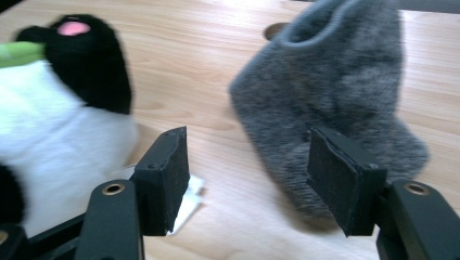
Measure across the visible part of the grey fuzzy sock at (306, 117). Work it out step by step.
Real span ≈ 11.6 cm
Opposite edges: (252, 145), (402, 71)
Apparent span = sqrt((402 - 252)^2 + (145 - 71)^2) = 167 px
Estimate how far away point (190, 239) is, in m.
0.172
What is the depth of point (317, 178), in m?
0.091
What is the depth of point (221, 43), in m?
0.310
